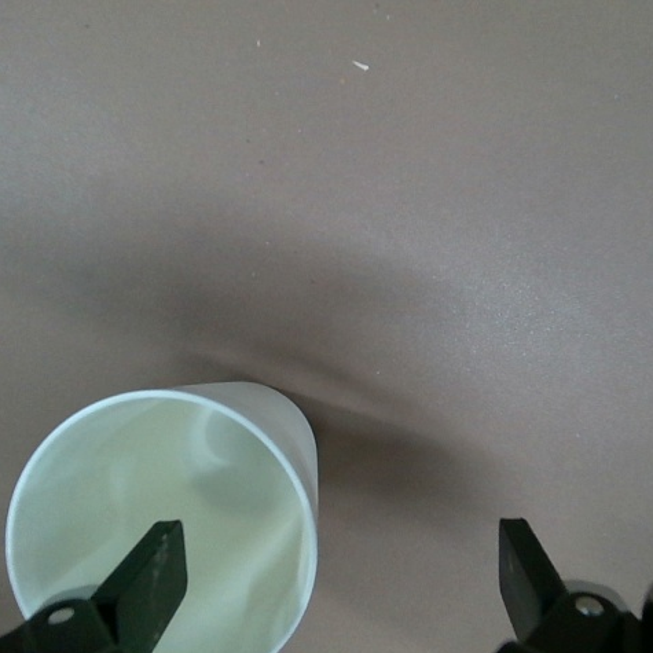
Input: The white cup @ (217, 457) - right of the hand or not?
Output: nope
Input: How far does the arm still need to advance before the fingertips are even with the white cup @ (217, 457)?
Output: about 40 millimetres
